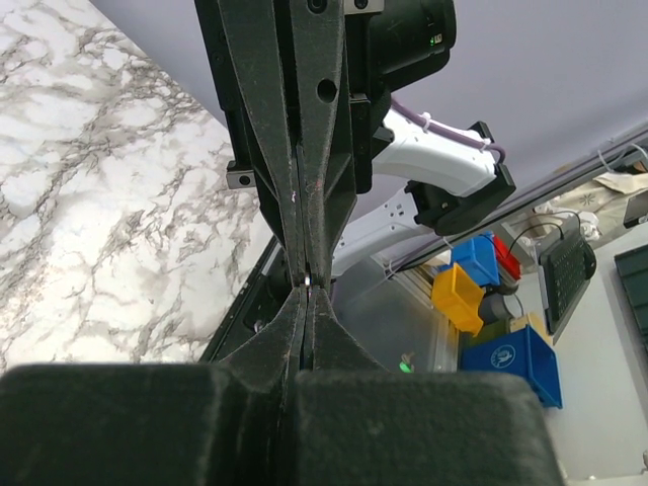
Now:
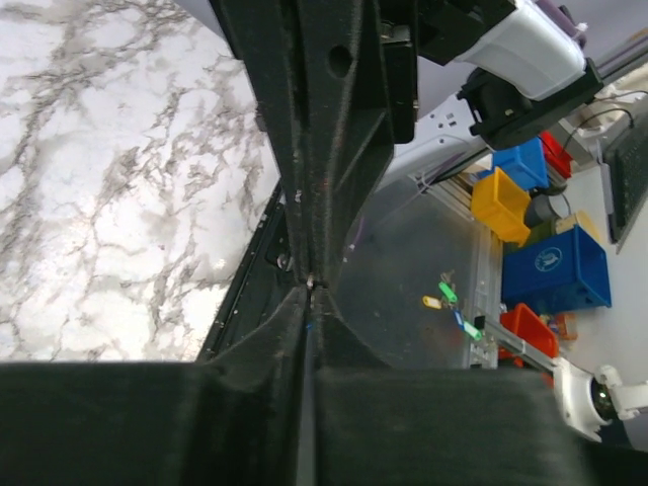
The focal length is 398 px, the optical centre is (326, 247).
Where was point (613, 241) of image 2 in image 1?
[549, 333]
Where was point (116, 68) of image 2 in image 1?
[136, 143]
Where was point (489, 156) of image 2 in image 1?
[448, 252]
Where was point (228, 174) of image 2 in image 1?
[218, 243]
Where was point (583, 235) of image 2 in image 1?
[534, 335]
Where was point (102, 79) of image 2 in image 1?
[122, 151]
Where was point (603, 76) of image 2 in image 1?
[538, 196]
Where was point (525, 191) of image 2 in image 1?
[481, 288]
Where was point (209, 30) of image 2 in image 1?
[216, 121]
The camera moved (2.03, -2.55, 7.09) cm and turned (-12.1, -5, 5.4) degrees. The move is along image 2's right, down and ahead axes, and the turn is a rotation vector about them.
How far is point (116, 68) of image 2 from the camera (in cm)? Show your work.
Match in image 1: (136, 143)
Lens distortion: small
Without the rotation = (136, 143) rotated by (12.1, 5, -5.4) degrees = (151, 71)
Disparity in x = 151 - 116 = 35 px
Pixels from centre = 151 - 326 = -175 px
Depth = (focal length · move right - pixels from centre · move ahead) / disparity = (398 · 2.03 - (-175) · 7.09) / 35 = (807.94 - (-1240.75)) / 35 = 2048.69 / 35 = 58.5 cm
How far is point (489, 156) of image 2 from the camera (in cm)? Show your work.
Match in image 1: (448, 252)
Lens distortion: small
Without the rotation = (448, 252) rotated by (12.1, 5, -5.4) degrees = (486, 152)
Disparity in y = 152 - 156 = -4 px, too small to triangulate
Depth by eye ≈ 99.8 cm
